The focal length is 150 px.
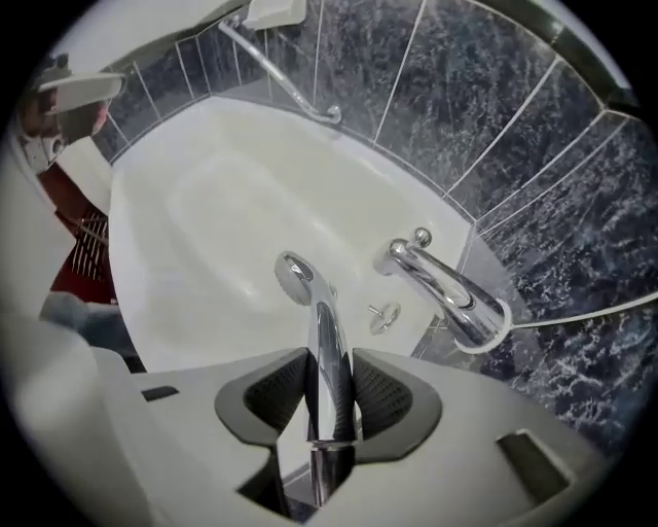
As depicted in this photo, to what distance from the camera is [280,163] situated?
21.81 inches

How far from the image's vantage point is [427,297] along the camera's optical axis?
16.1 cm

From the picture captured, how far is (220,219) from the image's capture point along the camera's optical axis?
0.640 meters

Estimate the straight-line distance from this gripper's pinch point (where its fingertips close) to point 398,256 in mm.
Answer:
117

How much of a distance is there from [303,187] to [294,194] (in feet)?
0.203

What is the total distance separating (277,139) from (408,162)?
48.4 centimetres

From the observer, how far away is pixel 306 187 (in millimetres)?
556

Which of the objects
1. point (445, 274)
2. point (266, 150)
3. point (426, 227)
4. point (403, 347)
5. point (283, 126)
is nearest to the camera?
point (445, 274)

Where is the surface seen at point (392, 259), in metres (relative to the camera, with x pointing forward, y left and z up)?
(0.172, -0.069, 0.008)

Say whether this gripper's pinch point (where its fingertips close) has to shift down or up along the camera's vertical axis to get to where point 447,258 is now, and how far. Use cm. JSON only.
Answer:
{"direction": "up", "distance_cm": 7.2}

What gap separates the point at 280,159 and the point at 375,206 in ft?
1.452

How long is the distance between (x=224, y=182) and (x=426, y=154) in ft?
2.935

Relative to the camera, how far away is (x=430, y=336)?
213 mm

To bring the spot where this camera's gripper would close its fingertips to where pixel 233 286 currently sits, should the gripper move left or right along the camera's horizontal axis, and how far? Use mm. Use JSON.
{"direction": "left", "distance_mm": 402}

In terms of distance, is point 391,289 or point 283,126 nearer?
point 391,289

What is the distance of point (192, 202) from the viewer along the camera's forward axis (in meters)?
0.657

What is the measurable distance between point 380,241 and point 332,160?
0.294 m

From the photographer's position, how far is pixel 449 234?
31.9 centimetres

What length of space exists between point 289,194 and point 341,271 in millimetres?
397

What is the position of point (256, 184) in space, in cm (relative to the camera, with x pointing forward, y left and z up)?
(65.0, 36.1, 39.5)

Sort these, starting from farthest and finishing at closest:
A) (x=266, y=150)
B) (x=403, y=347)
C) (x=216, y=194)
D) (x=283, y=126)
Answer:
(x=216, y=194)
(x=266, y=150)
(x=283, y=126)
(x=403, y=347)

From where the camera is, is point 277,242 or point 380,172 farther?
point 277,242

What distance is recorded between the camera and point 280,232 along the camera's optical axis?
24.35 inches

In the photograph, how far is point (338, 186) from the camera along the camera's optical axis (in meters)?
0.470

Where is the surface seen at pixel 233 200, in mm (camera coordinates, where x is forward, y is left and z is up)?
(653, 479, 328)

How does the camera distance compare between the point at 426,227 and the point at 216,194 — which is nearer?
the point at 426,227

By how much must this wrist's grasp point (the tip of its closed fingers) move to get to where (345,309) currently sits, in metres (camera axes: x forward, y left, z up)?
(0.445, -0.058, -0.099)
